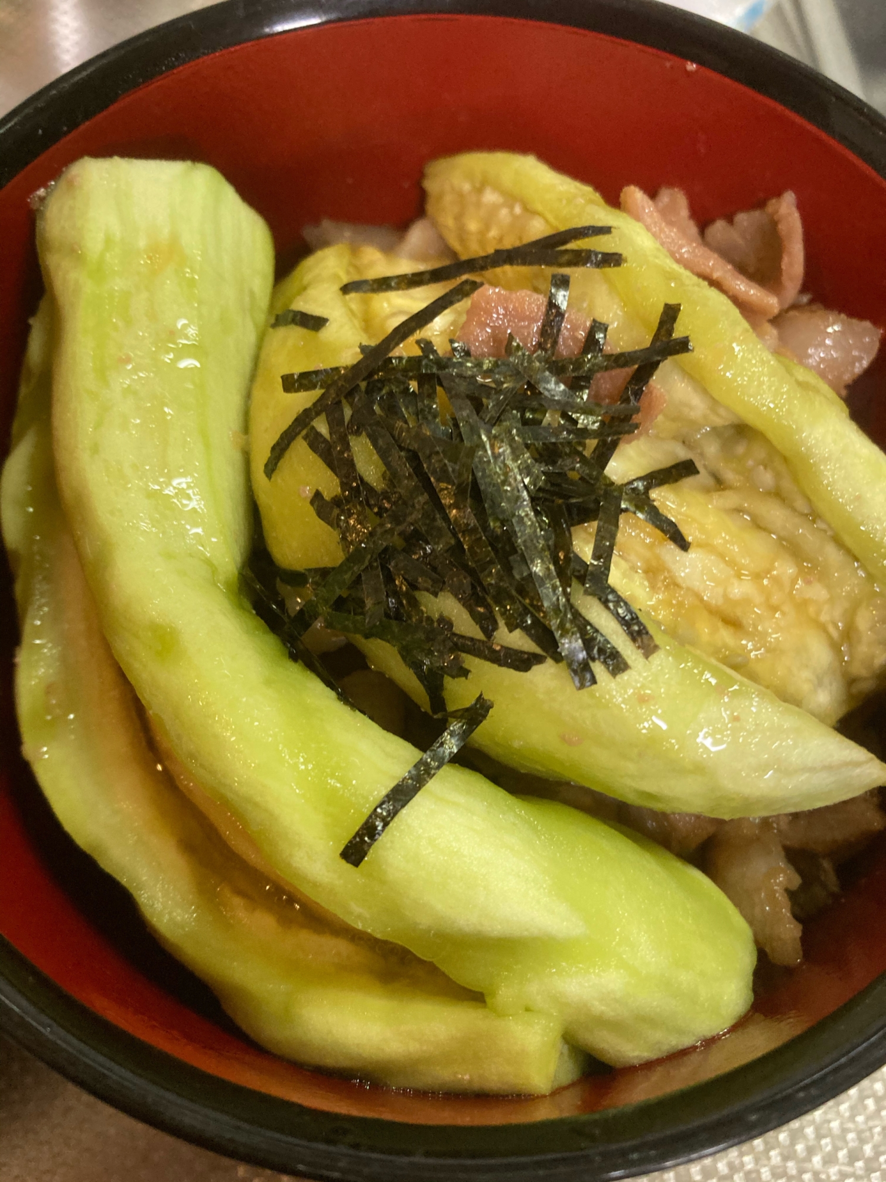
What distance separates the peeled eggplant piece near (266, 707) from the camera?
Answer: 12.6 centimetres
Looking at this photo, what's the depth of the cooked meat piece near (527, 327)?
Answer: 15.1 centimetres
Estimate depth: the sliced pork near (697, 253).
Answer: 17.2 centimetres
